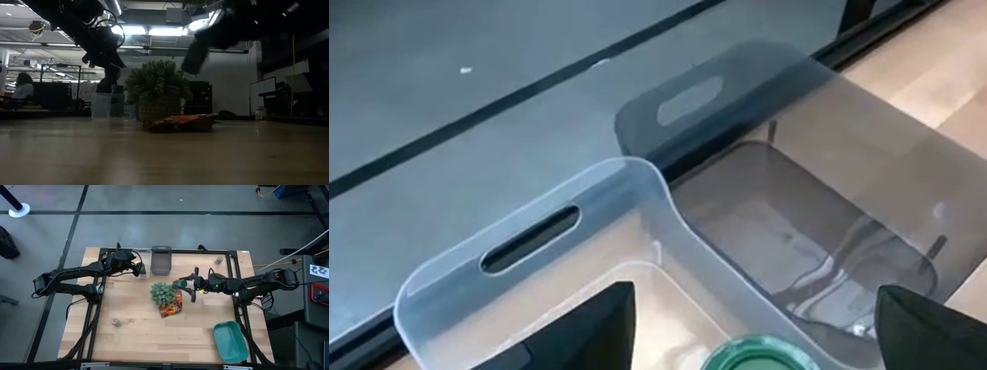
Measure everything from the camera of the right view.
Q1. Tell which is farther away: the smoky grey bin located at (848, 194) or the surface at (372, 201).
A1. the surface at (372, 201)

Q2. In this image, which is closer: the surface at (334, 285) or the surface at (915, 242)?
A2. the surface at (915, 242)

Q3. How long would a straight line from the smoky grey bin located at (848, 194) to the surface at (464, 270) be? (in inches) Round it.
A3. 10 inches

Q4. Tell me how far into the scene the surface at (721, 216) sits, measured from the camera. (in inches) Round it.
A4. 13 inches

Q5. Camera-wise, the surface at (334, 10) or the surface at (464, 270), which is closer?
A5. the surface at (464, 270)

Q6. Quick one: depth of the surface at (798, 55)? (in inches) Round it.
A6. 13 inches

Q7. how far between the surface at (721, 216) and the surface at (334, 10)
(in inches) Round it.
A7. 97 inches

